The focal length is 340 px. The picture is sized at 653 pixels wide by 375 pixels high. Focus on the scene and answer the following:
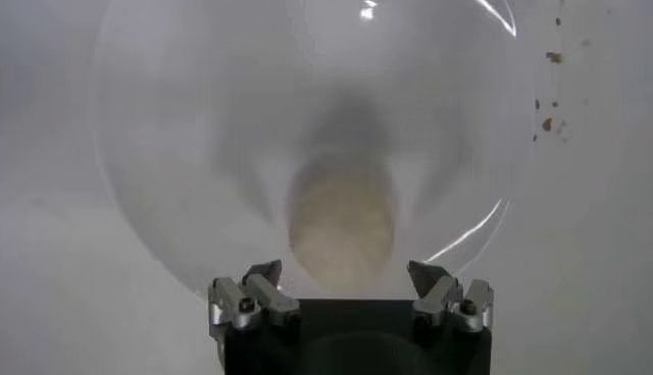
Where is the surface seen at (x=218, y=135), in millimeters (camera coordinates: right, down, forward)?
(-84, -41, 251)

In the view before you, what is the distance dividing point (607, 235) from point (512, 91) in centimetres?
16.3

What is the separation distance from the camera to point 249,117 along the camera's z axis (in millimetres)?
253

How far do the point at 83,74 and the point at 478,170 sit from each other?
1.023 ft

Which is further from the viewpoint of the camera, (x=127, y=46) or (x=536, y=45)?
(x=536, y=45)

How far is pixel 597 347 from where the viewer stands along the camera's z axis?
31.2 cm

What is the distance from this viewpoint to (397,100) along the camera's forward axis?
10.48 inches

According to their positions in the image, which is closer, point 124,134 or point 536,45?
point 124,134

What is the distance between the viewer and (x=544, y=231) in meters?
0.293

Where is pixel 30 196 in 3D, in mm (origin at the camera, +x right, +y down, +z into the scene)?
(-221, 5, 243)

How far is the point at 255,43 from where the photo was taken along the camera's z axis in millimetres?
248

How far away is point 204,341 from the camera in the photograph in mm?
265

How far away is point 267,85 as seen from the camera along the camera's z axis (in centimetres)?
25.2

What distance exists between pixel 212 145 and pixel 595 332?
38.0 centimetres

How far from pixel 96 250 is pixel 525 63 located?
374mm

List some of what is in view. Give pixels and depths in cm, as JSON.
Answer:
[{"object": "baozi", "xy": [341, 224], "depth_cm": 26.9}]

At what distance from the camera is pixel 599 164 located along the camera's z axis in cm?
29.3
